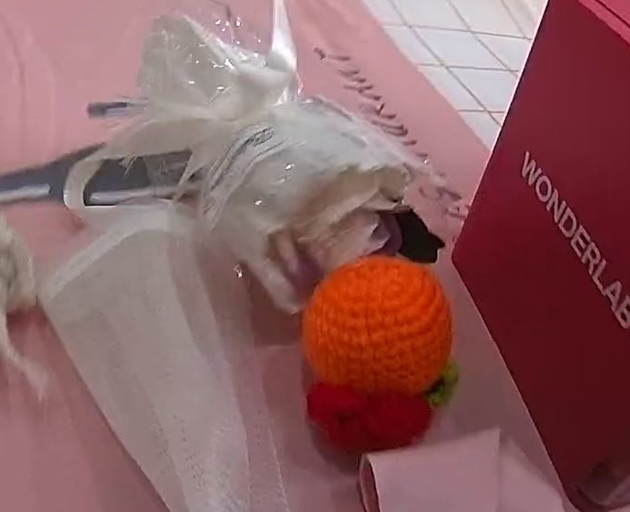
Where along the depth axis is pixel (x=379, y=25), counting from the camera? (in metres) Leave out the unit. 0.409
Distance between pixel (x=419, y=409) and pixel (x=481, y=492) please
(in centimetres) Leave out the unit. 2.9
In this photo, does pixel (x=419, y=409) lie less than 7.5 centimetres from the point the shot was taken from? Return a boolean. False
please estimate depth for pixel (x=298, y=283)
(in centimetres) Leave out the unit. 19.5
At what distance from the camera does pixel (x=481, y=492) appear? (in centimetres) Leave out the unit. 16.5
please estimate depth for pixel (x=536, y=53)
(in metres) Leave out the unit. 0.200
